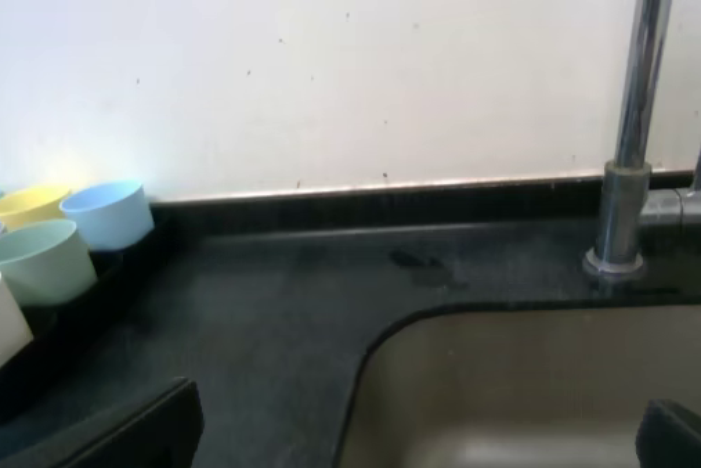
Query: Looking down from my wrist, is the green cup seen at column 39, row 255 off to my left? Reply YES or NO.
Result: YES
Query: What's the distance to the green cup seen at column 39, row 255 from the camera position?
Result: roughly 0.373 m
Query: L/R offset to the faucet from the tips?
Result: right 0.172 m
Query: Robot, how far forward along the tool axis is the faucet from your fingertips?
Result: roughly 0.280 m
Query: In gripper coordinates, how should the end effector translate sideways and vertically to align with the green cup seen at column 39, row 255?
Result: left 0.321 m and down 0.102 m
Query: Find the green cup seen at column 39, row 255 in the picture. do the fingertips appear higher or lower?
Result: lower
